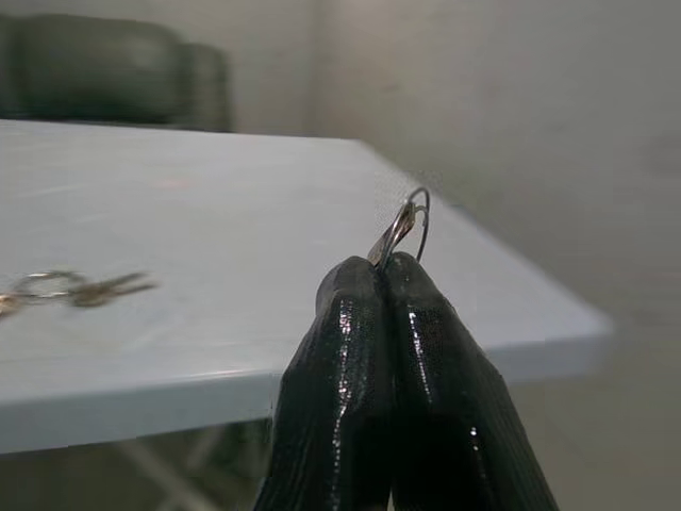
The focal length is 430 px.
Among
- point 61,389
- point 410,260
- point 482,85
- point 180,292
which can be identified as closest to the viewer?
point 410,260

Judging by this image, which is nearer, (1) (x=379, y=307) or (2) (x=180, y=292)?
(1) (x=379, y=307)

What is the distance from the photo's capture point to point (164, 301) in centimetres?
31.4

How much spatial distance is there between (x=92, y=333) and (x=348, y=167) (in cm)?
58.5

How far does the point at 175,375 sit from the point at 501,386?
23.5 centimetres

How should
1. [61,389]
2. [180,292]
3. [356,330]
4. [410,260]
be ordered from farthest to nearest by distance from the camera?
[180,292] → [61,389] → [410,260] → [356,330]

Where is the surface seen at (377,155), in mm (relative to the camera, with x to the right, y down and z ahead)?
(75, -184, 836)

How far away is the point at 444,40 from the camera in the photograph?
873 mm

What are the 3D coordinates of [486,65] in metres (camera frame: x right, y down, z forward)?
(0.279, -0.349, 0.809)

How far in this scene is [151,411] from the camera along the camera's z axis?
0.264m

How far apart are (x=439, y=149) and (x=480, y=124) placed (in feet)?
0.336

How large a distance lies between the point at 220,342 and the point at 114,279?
120mm

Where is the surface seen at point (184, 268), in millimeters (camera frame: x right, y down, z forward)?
(-128, 14, 361)

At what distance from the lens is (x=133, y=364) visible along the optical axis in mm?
254

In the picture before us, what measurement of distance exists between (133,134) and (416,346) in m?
0.991

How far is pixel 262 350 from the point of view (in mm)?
273

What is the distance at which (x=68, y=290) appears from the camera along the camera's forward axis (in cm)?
31.5

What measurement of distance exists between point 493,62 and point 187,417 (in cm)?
80.0

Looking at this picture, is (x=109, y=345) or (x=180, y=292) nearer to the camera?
(x=109, y=345)

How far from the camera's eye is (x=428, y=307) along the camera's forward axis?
7.2 cm

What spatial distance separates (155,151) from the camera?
0.860m

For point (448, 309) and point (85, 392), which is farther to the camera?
point (85, 392)

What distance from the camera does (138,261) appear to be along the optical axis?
0.364 metres
